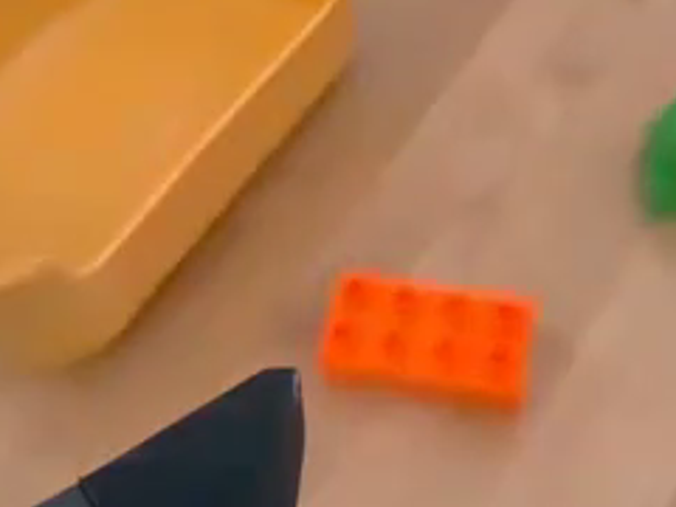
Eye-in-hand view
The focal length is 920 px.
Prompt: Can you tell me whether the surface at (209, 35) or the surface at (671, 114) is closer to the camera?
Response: The surface at (671, 114) is in front.

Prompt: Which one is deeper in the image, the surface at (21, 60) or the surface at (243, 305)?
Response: It would be the surface at (21, 60).

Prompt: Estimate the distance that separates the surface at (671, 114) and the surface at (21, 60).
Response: Around 25 cm, point to point.

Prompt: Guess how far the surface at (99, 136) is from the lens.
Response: 36 cm from the camera.

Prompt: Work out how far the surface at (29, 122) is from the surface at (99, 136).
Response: Straight line: 3 cm.

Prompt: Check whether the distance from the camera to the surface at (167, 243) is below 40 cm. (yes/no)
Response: Yes

